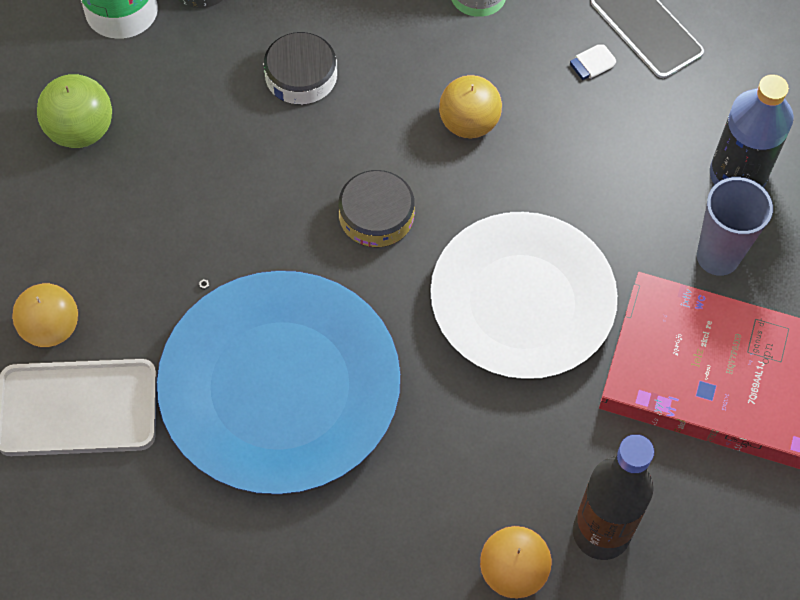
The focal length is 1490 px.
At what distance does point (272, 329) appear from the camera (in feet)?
5.297

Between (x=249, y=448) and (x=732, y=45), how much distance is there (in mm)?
767

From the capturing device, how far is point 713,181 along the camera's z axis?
1.708 m

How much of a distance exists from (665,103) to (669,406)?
40.4 cm

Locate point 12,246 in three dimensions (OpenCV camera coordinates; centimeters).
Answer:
(-43.3, -6.0, 166.1)

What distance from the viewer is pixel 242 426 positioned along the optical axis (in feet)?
5.129

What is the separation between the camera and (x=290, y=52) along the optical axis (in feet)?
5.716

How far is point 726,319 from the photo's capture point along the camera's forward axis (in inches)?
62.83

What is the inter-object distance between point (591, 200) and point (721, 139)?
160mm

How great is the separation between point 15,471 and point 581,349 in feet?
1.998

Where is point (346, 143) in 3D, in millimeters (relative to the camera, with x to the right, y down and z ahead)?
(-62, -182, 1728)

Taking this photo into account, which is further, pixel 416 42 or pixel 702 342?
pixel 416 42

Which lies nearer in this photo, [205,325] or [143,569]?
[143,569]

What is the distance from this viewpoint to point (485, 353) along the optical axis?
159.3 centimetres

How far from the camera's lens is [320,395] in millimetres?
1580

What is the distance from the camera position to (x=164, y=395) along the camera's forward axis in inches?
61.45
